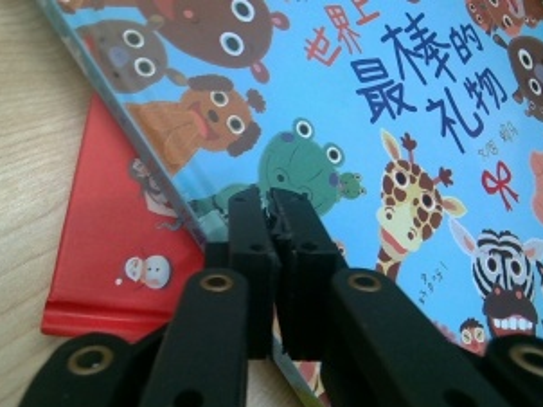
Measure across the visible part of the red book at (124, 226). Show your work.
Real size ≈ 3.8 cm
Edge pixels: (67, 214), (196, 243)
Apparent size = √((196 - 67)² + (243 - 214)²) = 132 px
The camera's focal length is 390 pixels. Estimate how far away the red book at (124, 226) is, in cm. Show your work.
Depth = focal length · real size / apparent size = 390 · 3.8 / 132 = 11.2 cm
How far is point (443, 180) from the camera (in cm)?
15.9
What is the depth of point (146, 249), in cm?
11.4
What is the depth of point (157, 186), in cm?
12.0
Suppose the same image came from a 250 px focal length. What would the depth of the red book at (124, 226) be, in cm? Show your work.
Depth = focal length · real size / apparent size = 250 · 3.8 / 132 = 7.2 cm
